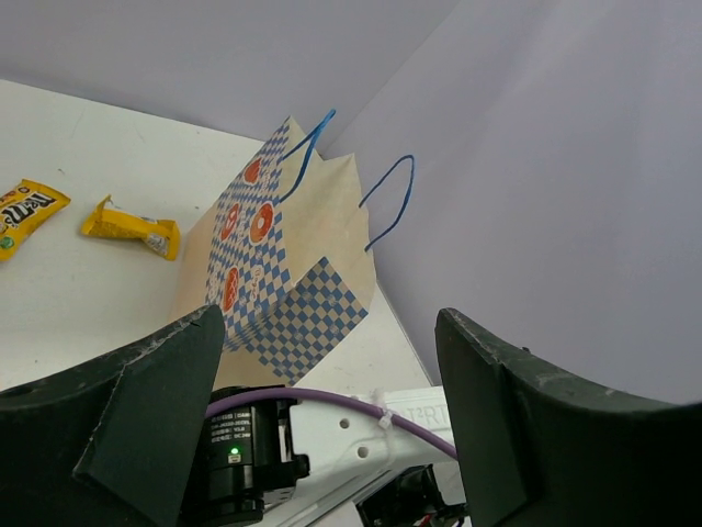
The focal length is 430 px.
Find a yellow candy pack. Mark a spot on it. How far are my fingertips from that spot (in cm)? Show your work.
Where the fingertips would meet: at (327, 316), depth ≈ 14.9 cm
Yellow candy pack: at (108, 222), depth ≈ 58.3 cm
Forward = object depth - fingertip depth = 58.3 - 14.9 = 43.4 cm
Right of the fingertips ≈ -31.4 cm
Down from the fingertips ≈ -7.8 cm
Straight-line distance = √(forward² + right² + down²) = √(43.4² + (-31.4)² + (-7.8)²) = 54.1 cm
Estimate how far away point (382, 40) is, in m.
0.898
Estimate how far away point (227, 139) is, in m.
0.916
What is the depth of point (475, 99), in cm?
87.5
